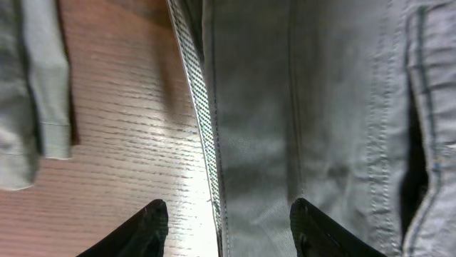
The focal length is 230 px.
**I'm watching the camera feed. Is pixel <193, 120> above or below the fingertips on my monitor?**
Above.

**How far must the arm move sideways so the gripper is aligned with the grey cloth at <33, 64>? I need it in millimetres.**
Left: 89 mm.

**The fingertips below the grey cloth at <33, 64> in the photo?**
Yes.

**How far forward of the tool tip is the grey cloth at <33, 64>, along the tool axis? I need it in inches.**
1.4 in.

